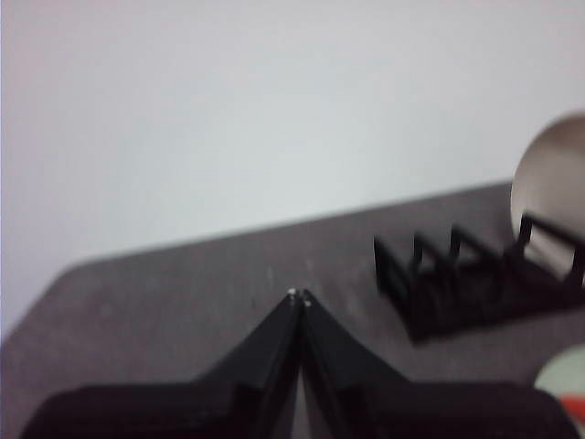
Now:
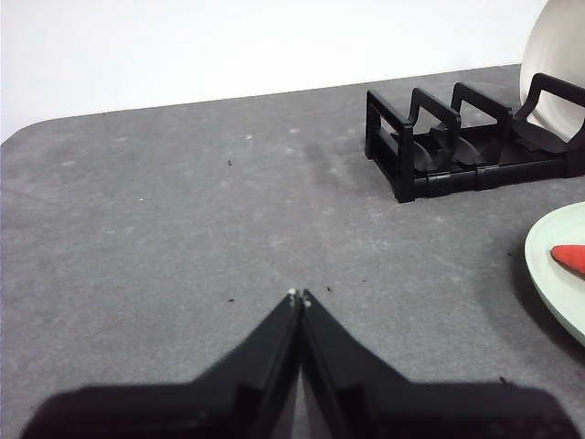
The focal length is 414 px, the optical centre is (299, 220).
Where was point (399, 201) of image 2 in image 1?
[413, 340]
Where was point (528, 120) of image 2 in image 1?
[524, 250]
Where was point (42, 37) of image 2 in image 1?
[86, 194]
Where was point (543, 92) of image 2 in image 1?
[533, 226]
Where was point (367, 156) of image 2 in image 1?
[380, 292]
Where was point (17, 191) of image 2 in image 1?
[61, 344]
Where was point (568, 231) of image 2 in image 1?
[571, 376]
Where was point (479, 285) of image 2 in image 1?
hidden
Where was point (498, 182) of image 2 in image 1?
[503, 319]
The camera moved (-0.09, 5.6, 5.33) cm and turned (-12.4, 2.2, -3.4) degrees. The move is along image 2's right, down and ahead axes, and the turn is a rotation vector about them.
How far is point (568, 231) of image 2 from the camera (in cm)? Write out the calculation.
Match in image 1: (571, 376)
Lens distortion: small
Corrected for the turn = (571, 376) rotated by (12.4, -2.2, 3.4) degrees = (528, 292)
Parallax in y = 292 - 231 = 61 px
Pixels from centre = 292 - 220 = 72 px
Depth = (focal length * move down - pixels from centre * move ahead) / parallax = (414 * 5.6 - 72 * 5.33) / 61 = (2318.4 - 383.76) / 61 = 1934.64 / 61 = 31.7 cm
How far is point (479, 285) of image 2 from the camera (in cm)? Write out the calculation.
Match in image 1: hidden, so can't triangulate
Depth by eye ~ 30.3 cm
